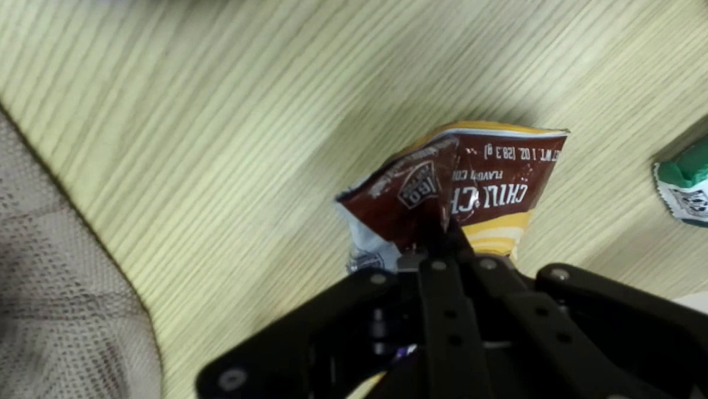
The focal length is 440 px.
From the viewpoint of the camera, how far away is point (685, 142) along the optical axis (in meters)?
0.22

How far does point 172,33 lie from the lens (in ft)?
0.60

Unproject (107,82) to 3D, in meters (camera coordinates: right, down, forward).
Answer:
(-0.106, -0.050, 0.189)

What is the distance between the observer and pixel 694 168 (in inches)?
8.21

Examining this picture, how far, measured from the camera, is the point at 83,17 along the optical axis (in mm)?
177

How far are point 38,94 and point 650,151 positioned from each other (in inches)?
11.45

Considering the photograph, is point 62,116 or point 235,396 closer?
point 235,396

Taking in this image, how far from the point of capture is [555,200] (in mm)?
232

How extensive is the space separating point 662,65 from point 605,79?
0.088 feet

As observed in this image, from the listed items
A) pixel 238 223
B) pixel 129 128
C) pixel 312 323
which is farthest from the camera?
pixel 238 223

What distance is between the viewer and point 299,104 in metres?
0.20

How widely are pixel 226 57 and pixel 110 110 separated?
58 millimetres

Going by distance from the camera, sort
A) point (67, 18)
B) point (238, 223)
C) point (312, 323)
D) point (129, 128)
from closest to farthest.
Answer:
point (312, 323), point (67, 18), point (129, 128), point (238, 223)

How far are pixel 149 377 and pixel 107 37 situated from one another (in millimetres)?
193

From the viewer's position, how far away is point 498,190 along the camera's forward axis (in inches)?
6.48

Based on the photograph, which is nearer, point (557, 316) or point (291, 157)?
point (557, 316)

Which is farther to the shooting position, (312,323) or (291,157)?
(291,157)

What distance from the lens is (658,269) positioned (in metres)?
0.26

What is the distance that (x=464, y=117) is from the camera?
0.680 feet

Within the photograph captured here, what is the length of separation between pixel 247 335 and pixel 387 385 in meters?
0.20

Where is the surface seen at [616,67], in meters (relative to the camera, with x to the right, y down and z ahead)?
(0.122, -0.061, 0.201)

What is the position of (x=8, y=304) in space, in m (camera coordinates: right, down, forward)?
(-0.183, 0.056, 0.234)

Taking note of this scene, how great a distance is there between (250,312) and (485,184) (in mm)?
159
